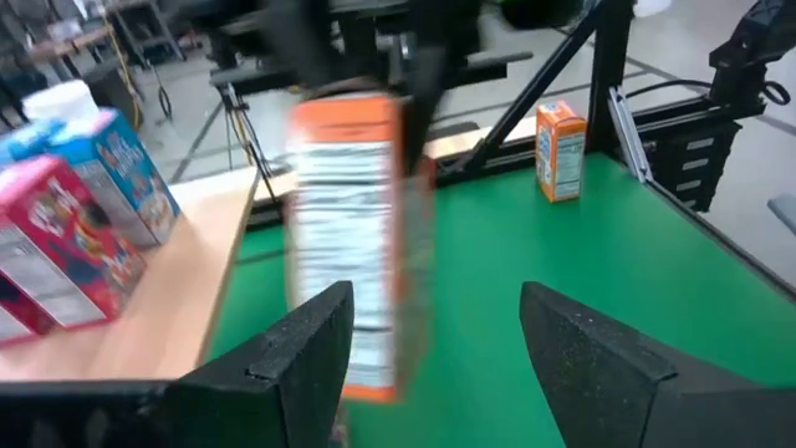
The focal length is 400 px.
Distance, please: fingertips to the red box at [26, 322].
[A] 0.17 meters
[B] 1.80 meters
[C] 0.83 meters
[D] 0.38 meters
D
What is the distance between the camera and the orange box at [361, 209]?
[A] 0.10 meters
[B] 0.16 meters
B
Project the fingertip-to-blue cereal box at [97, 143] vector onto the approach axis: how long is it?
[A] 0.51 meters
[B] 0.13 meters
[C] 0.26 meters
C
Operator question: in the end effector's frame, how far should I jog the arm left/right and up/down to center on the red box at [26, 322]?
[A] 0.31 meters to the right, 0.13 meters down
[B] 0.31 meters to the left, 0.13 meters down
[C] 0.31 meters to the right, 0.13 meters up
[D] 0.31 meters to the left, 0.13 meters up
B
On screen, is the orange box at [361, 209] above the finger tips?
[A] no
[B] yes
B
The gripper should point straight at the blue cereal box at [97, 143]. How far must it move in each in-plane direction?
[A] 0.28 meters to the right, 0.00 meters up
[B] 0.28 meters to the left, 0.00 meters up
B
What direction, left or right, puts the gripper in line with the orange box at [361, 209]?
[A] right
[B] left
B
